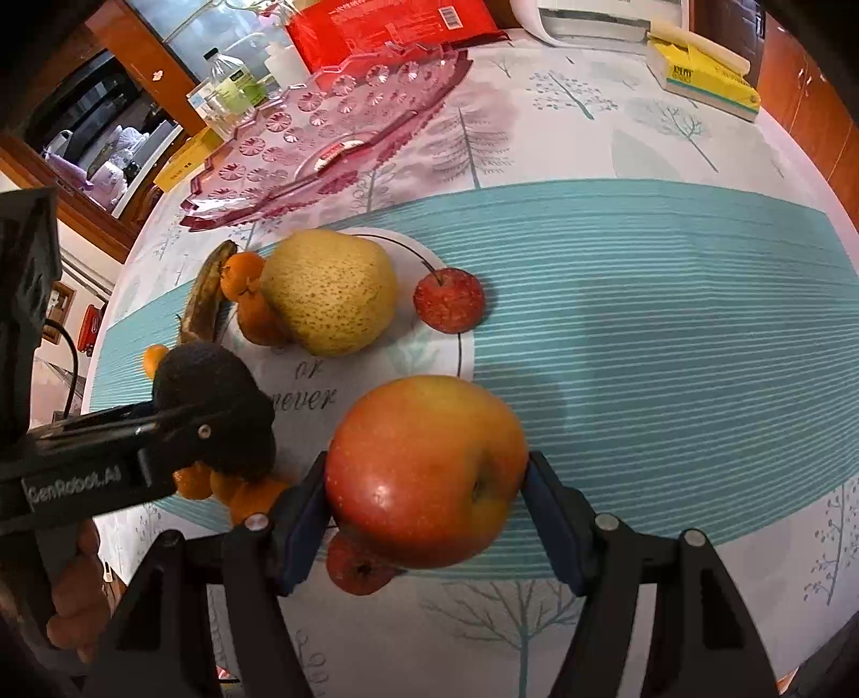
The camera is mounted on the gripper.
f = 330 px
If a marble started at the yellow box at pixel (207, 142) and rolled straight toward the left edge of the photo, would it cross the photo's centre line?
no
Would cropping away the left half of this picture keep the part of the yellow box at pixel (207, 142) in view?
no
